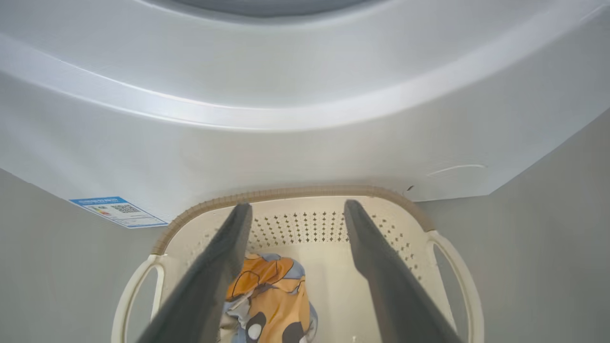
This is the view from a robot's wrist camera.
Judging by depth only, is the blue label sticker at (x=119, y=212) nearer to the viewer than the washing machine at (x=305, y=143)? Nope
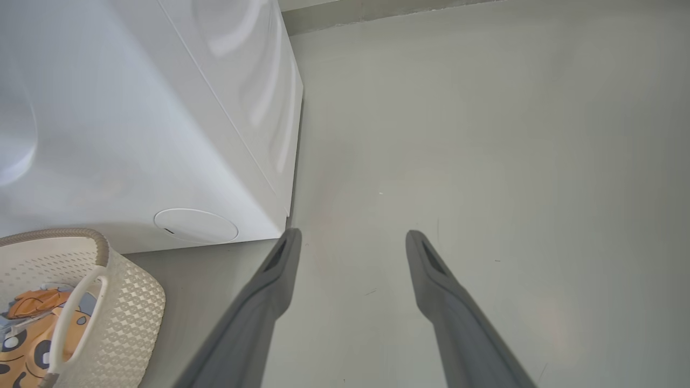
Judging by depth only, is the washing machine at (x=135, y=134) nearer to the viewer than the point at (x=337, y=208)? Yep
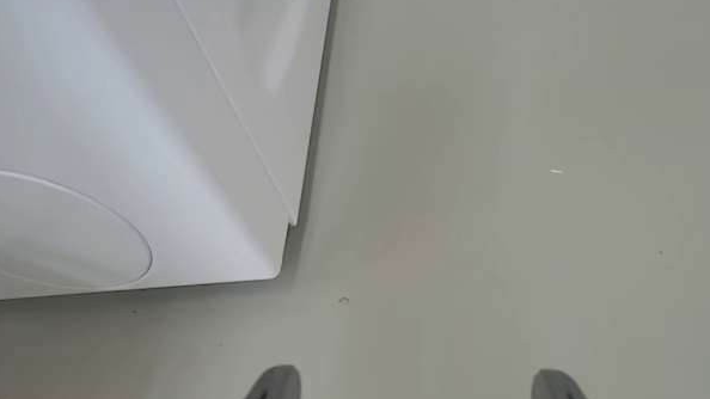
Judging by depth only, is the point at (x=160, y=222) nearer to the viewer than the point at (x=92, y=97)? Nope
